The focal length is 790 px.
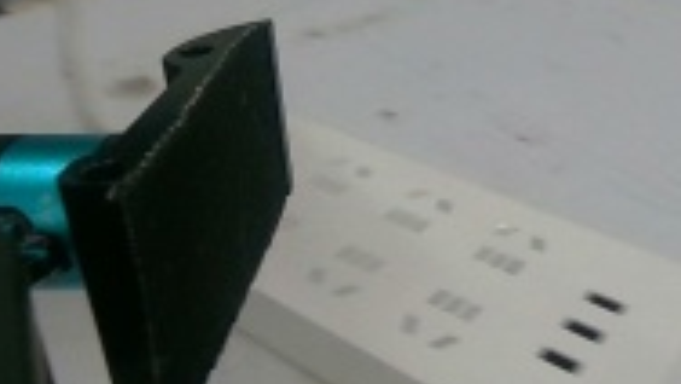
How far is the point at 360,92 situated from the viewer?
440 millimetres

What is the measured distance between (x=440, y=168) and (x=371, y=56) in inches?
5.06

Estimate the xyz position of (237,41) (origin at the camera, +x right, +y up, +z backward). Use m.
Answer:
(-0.012, 0.018, -0.099)

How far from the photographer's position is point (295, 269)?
0.284 meters

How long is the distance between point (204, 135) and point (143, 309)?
0.020 metres

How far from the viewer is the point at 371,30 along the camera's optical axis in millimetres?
503

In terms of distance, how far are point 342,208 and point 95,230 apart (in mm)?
232

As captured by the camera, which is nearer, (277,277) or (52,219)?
(52,219)

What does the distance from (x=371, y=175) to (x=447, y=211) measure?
0.132 ft

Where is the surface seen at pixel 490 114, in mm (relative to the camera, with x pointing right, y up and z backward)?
(78, 40, -402)

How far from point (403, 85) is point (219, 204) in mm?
357

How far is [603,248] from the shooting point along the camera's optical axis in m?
0.265

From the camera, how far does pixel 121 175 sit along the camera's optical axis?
7.6 cm

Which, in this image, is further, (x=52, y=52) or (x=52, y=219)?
(x=52, y=52)

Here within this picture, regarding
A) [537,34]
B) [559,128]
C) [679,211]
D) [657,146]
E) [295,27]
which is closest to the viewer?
[679,211]

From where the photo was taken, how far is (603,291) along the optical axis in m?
0.249

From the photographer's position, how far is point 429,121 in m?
0.406

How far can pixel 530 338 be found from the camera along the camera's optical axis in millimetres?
239

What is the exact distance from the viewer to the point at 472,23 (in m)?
0.494

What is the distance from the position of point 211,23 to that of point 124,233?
19.26 inches

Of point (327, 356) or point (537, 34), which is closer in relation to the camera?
point (327, 356)

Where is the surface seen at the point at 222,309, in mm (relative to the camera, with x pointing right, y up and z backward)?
(-12, -13, -94)

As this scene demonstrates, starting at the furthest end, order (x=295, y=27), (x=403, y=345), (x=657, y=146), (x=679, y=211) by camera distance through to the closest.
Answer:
(x=295, y=27) → (x=657, y=146) → (x=679, y=211) → (x=403, y=345)
